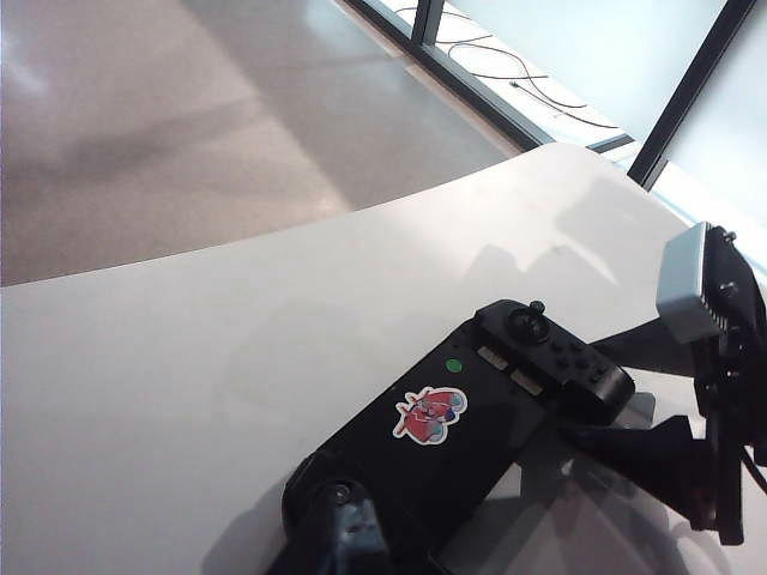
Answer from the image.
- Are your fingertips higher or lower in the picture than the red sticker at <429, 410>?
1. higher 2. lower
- 2
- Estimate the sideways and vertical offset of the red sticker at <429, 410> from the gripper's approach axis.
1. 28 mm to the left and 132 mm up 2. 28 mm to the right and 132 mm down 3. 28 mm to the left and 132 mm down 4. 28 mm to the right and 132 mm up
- 2
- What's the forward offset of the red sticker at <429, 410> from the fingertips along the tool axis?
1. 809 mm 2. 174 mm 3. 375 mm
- 2
